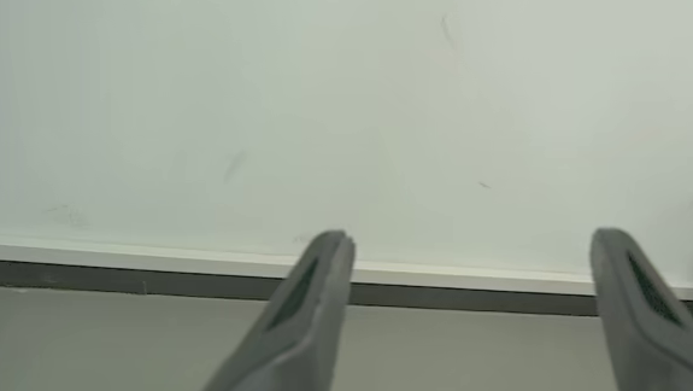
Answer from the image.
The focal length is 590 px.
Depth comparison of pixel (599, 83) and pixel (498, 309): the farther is pixel (498, 309).
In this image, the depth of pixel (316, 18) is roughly 58.4cm.
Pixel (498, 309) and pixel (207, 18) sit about 50.5cm from each other.
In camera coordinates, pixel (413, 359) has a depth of 71.7cm.
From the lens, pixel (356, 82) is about 61.8cm away.
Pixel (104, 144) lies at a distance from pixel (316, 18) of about 26.7cm.
